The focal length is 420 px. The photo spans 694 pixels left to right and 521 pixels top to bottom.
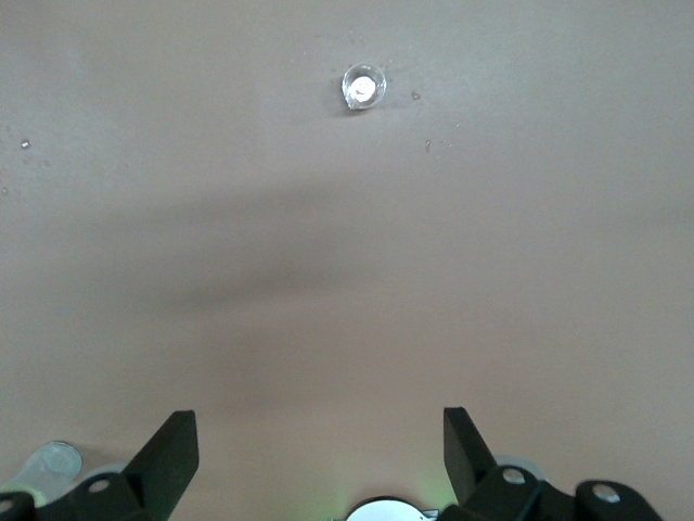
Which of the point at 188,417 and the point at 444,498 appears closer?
the point at 188,417

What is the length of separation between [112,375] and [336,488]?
399 mm

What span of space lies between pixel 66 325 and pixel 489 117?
652 millimetres

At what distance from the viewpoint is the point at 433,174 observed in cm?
54.4

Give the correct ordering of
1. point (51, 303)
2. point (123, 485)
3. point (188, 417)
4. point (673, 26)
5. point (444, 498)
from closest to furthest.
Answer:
point (123, 485) → point (188, 417) → point (673, 26) → point (51, 303) → point (444, 498)

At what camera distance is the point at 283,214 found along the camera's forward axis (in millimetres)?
559

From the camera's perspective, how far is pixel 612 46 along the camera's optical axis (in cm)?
49.8

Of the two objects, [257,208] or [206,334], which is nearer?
[257,208]

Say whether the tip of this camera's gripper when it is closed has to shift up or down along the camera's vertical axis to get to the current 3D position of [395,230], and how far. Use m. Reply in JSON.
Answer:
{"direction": "up", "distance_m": 0.102}

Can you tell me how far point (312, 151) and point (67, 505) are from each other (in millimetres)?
481

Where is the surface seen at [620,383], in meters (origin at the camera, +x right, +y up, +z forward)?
(0.414, -0.185, 0.633)

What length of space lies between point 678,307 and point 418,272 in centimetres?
38.1

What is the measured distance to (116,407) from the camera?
25.34 inches

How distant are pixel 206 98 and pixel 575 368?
0.64 meters

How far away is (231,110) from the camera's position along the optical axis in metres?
0.52

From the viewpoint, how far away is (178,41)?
1.636 ft

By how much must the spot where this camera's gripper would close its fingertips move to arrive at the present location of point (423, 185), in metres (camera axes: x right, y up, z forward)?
(0.107, 0.160, 0.384)

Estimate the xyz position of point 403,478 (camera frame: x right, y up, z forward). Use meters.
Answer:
(0.089, -0.354, 0.684)

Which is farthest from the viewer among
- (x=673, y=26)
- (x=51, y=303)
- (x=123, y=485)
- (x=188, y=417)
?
(x=51, y=303)

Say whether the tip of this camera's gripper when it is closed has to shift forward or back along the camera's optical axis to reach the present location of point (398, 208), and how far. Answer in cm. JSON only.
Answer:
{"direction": "forward", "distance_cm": 39.3}

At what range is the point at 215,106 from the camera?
52.0 cm

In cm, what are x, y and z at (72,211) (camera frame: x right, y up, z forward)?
(-37.1, 6.8, 55.7)

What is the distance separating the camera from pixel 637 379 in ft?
2.07

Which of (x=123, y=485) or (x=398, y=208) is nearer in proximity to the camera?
(x=123, y=485)

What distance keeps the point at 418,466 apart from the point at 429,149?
0.49 m

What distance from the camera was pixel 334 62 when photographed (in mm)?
506

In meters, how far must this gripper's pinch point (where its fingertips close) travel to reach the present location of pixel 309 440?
0.55
